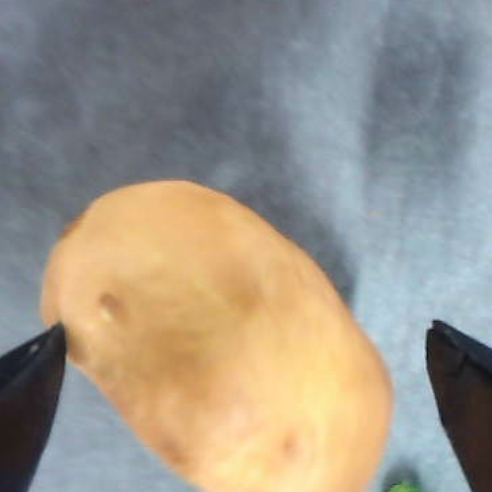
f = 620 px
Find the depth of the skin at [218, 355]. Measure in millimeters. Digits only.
125
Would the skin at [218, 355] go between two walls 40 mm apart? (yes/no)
No
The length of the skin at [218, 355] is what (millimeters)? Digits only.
97
